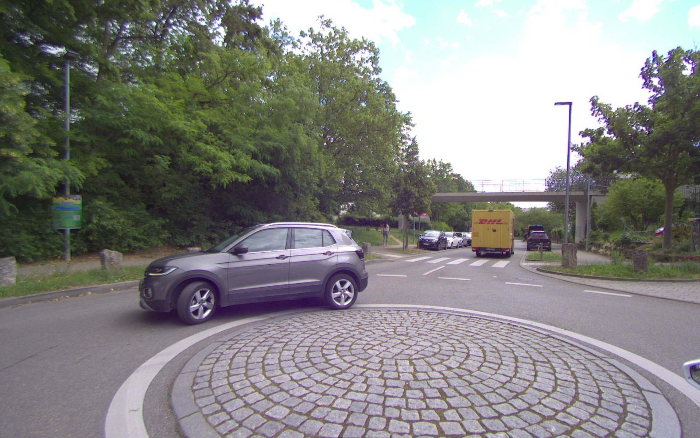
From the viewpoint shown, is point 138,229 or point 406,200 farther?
point 406,200

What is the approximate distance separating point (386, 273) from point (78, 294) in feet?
26.1

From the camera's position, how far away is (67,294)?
762 cm

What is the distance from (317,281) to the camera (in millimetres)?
6555

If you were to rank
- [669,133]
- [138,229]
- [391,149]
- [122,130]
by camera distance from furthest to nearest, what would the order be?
[391,149], [669,133], [138,229], [122,130]

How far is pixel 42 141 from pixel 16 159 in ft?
9.75

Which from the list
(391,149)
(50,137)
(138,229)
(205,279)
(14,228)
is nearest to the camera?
(205,279)

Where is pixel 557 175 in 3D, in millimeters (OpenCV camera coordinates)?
(24594, -5379, 43154)

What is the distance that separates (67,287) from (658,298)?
1288 cm

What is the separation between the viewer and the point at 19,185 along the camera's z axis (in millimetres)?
7841

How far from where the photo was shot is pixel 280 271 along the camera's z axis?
250 inches

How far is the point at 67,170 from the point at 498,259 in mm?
16875

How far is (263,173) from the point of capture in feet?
52.6

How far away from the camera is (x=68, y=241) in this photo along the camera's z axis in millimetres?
11343

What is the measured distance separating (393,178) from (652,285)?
14.7 metres

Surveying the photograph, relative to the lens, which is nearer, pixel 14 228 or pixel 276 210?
pixel 14 228

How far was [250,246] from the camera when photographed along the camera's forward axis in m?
6.05

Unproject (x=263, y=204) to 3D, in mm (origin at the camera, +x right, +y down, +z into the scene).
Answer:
(-4675, -864, 18706)

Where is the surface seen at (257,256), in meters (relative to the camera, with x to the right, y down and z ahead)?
(-1.65, 0.58, 6.19)

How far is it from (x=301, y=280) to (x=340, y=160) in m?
20.0

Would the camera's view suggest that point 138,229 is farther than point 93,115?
Yes

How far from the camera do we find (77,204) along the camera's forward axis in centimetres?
1111

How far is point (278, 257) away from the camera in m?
6.31
